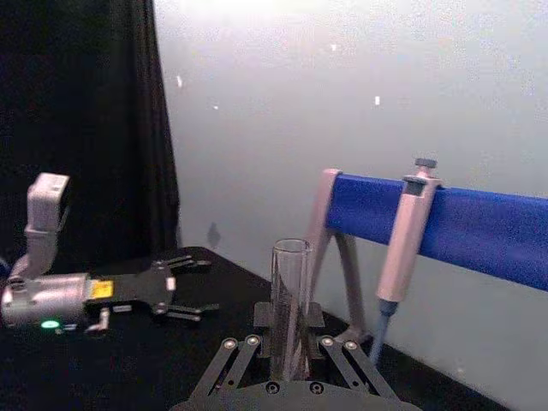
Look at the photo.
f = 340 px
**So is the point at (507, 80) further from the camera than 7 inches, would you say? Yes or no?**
Yes.

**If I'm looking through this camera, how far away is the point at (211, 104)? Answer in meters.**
0.805 meters from the camera.

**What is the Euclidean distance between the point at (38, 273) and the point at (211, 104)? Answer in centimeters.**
Just about 56.5 centimeters.

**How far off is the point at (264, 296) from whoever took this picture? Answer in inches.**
I'd say 26.0 inches.

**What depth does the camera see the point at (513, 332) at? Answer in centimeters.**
It's roughly 38.0 centimeters from the lens.

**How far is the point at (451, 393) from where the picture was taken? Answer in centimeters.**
Close to 41.1 centimeters.

